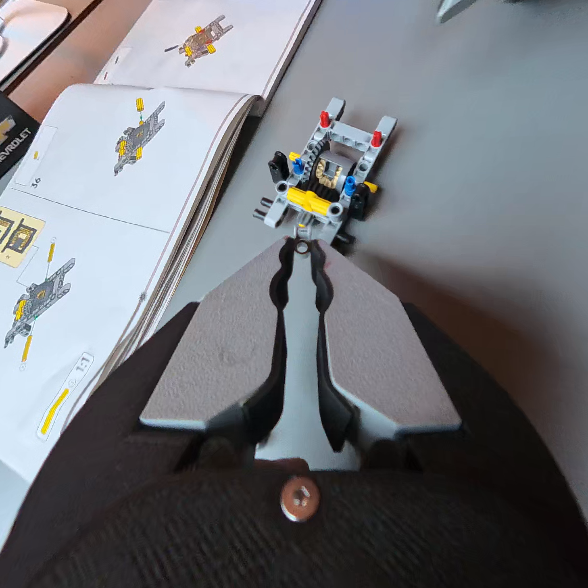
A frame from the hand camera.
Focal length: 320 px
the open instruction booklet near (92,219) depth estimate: 9.1 inches
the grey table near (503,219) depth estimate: 6.1 inches
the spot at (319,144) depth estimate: 6.7 inches
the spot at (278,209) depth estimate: 7.0 inches
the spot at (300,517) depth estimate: 2.1 inches
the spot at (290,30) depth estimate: 9.6 inches
